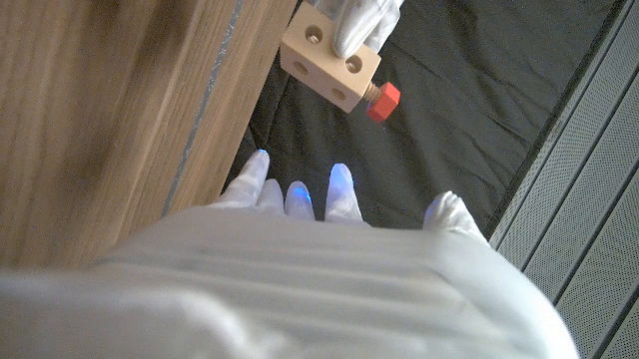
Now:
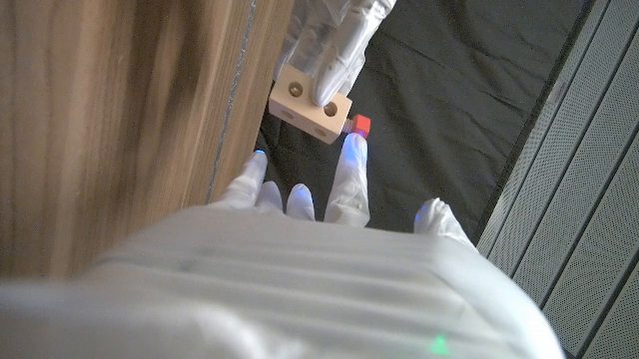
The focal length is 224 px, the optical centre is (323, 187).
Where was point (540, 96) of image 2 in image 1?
[544, 128]
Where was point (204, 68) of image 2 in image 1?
[172, 28]
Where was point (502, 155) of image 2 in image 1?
[502, 184]
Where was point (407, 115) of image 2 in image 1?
[408, 130]
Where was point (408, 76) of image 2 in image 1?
[412, 90]
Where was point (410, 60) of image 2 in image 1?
[416, 74]
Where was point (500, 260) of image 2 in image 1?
hidden
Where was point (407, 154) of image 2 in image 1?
[405, 171]
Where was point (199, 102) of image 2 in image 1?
[163, 70]
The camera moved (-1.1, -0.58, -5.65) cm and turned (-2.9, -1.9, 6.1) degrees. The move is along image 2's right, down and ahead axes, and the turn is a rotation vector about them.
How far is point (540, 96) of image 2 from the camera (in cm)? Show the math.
Same point in image 1: (544, 128)
Lens distortion: small, but non-square pixels can throw off triangulation
Depth by eye ≈ 70.3 cm
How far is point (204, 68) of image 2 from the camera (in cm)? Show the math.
Same point in image 1: (172, 28)
Lens distortion: small, but non-square pixels can throw off triangulation
Depth by eye ≈ 28.1 cm
